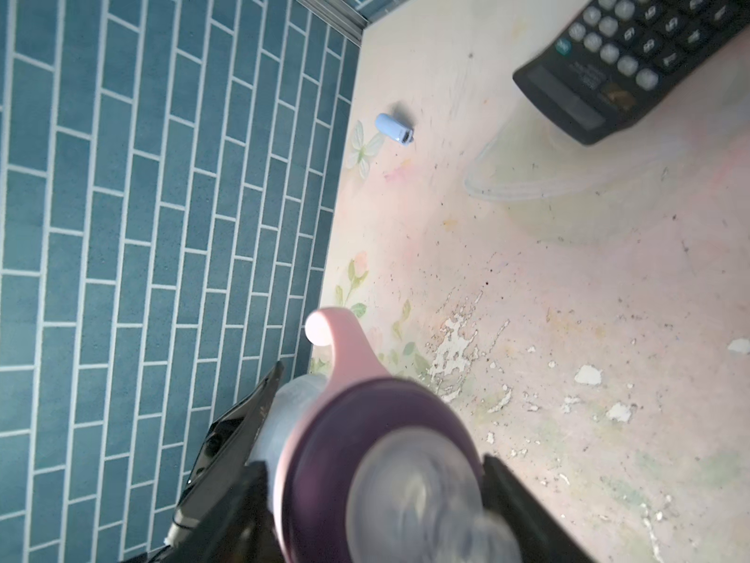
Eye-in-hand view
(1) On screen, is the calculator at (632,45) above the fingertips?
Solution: Yes.
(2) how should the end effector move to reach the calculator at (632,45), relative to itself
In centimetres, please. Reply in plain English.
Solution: Move the gripper 22.4 cm right, 14.3 cm up and 26.9 cm forward.
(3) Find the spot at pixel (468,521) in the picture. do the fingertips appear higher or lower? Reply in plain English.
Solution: In the picture, the fingertips appear higher than the spot at pixel (468,521).
